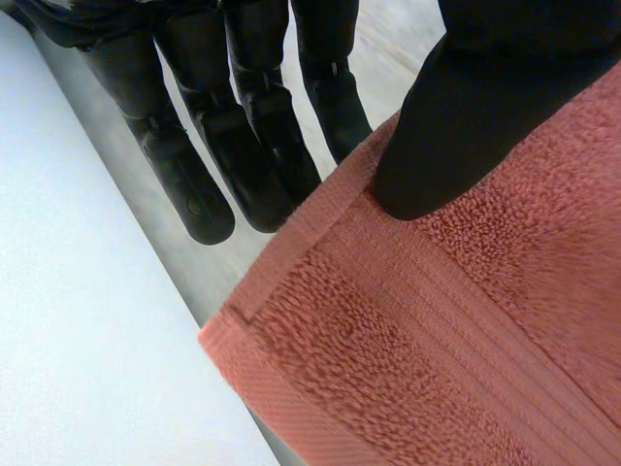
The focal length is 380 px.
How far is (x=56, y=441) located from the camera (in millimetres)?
420

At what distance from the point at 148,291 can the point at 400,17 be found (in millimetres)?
652

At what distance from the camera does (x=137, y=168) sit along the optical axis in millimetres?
784

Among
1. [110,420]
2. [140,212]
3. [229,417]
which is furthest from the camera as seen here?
[140,212]

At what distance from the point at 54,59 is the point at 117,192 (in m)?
0.373

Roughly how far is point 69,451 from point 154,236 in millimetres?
417

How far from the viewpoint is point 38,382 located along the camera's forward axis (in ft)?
1.438

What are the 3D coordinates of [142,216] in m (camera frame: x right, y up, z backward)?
(-0.343, 0.039, -0.770)

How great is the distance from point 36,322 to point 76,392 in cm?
10.2

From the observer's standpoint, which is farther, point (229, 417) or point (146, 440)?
point (229, 417)

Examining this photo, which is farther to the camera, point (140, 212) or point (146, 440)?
point (140, 212)

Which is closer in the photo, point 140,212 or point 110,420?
point 110,420

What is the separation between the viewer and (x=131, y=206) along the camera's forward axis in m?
0.776

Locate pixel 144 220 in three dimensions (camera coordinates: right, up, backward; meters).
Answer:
(-0.338, 0.031, -0.767)

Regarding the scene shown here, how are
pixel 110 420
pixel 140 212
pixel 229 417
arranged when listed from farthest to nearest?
pixel 140 212
pixel 229 417
pixel 110 420

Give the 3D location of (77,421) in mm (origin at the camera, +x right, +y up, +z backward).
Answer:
(-277, -219, -445)

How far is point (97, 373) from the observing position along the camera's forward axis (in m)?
0.502

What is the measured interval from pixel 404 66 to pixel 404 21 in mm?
80

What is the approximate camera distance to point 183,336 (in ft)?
2.183

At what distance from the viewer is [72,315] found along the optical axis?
20.65 inches

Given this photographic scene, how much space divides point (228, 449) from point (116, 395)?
0.189 m

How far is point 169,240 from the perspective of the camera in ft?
2.468

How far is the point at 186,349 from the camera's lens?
0.652 meters
